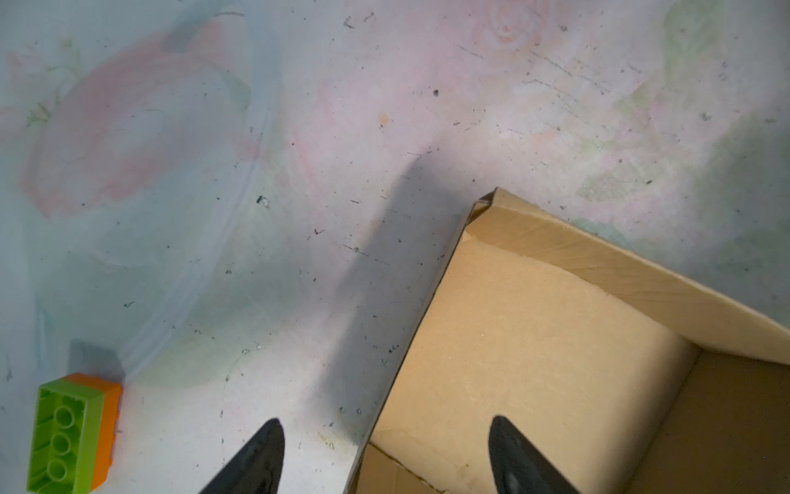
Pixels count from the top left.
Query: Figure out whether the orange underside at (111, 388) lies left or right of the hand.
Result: Looks like left.
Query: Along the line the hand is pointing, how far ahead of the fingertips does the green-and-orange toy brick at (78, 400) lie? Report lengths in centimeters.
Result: Close to 6.1 centimeters.
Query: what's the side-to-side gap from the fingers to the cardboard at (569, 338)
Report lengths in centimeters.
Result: Close to 10.8 centimeters to the right.
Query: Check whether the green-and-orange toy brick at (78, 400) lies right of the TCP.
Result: no
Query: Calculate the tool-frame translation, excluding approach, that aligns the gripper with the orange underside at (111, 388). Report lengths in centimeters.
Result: The gripper should go 17.4 centimeters to the left and 5.5 centimeters down.
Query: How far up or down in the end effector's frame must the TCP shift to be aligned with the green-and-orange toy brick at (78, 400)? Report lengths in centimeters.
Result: It's 5.6 centimeters down.
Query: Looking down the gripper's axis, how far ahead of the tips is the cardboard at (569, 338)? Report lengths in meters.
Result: 0.063 meters more.
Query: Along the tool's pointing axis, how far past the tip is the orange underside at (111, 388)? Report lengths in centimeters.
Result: Something like 6.9 centimeters.
